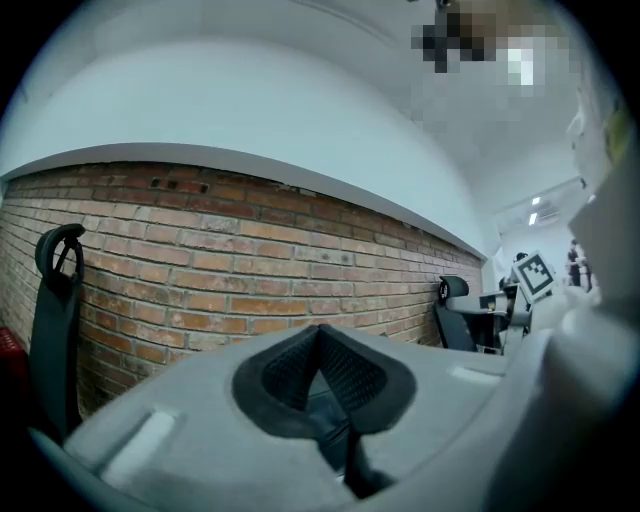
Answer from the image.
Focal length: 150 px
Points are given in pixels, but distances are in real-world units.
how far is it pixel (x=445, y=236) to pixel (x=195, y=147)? about 134.1cm
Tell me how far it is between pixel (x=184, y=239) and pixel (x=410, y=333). about 101.3cm
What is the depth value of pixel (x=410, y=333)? about 64.9cm
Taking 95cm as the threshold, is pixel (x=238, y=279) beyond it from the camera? nope
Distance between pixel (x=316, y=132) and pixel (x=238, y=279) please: about 56.6cm
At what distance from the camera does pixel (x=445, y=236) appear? about 85.9cm
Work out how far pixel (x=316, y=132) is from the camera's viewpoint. about 46.2cm
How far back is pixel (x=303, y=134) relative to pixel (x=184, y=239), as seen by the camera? about 7.9cm
